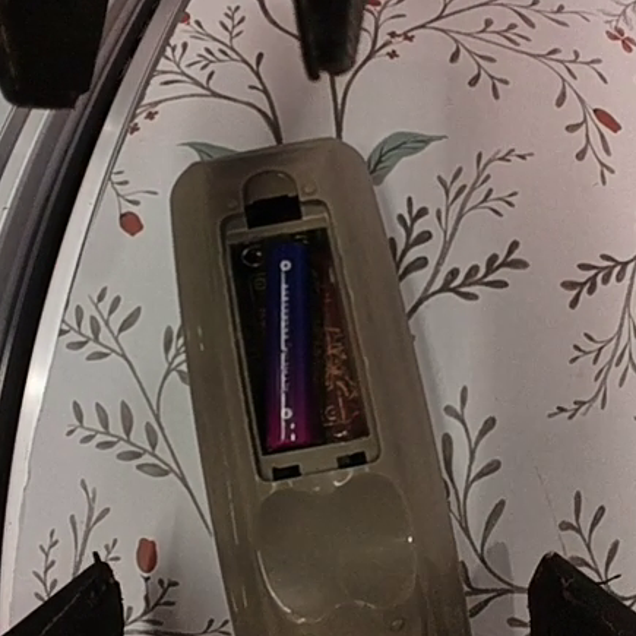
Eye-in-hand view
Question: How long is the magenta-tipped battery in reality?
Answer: 43 mm or so.

